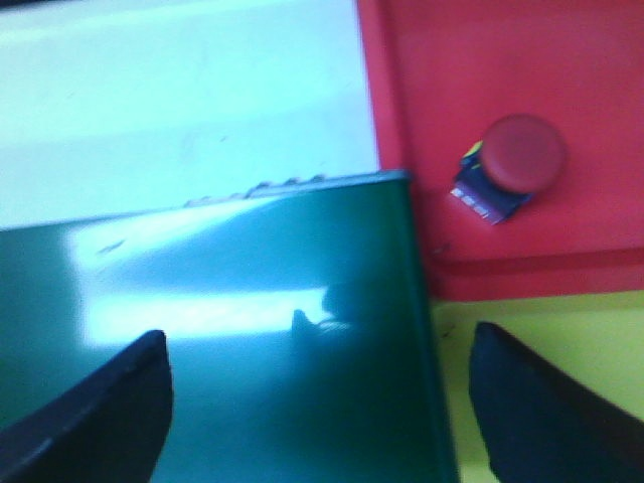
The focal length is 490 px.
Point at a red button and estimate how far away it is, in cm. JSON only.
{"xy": [521, 150], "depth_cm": 22.9}
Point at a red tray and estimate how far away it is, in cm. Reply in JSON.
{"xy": [455, 65], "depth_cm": 32.3}
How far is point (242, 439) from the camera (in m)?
0.226
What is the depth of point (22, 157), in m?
0.331
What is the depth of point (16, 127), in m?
0.335
